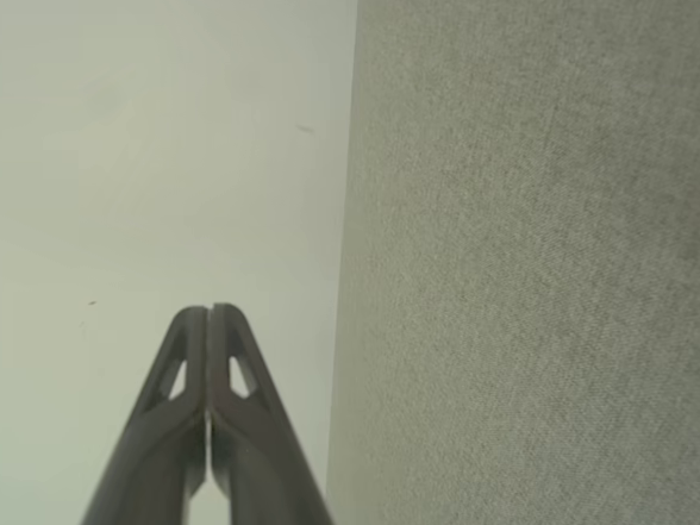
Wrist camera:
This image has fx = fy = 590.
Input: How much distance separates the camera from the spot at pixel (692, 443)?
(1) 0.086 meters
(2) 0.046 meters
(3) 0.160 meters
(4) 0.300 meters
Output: 3
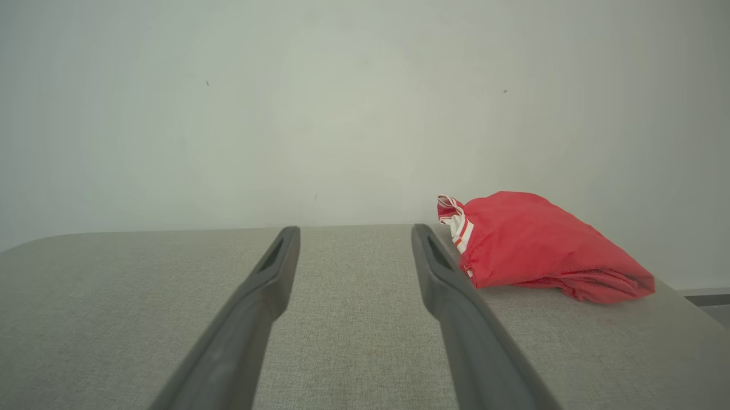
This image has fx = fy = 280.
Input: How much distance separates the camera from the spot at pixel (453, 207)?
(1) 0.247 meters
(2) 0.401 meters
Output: 2
